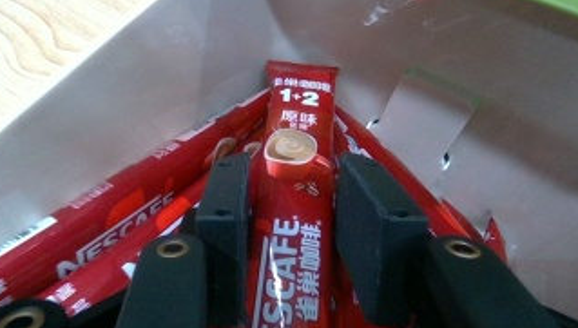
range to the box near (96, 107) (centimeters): 9.1
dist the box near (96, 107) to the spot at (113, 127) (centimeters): 0.9
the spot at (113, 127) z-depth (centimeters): 9.9
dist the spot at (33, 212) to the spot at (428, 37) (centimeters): 11.7
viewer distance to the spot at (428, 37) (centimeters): 12.1
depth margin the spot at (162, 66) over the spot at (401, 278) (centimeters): 3.2
